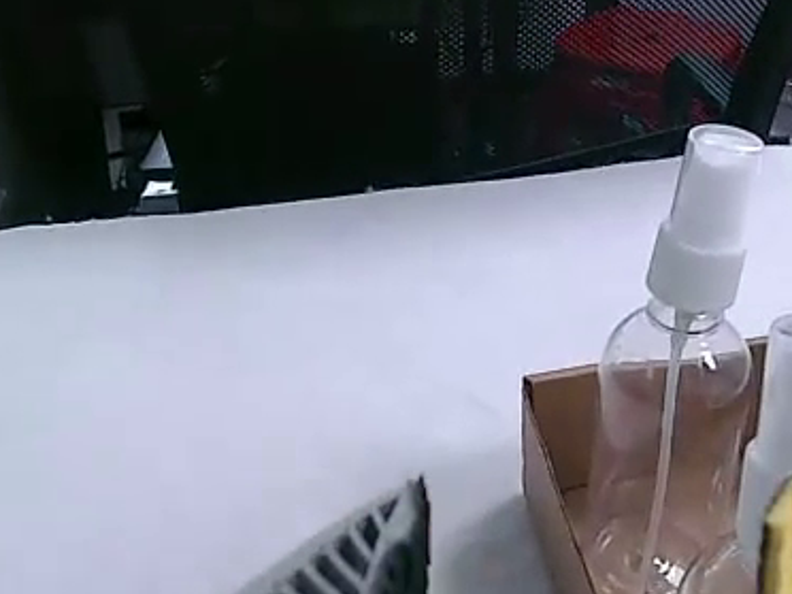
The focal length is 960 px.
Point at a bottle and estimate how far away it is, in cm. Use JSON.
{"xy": [678, 363], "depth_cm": 26.0}
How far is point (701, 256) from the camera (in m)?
0.240
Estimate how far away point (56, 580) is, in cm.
31.2
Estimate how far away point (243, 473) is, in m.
0.351
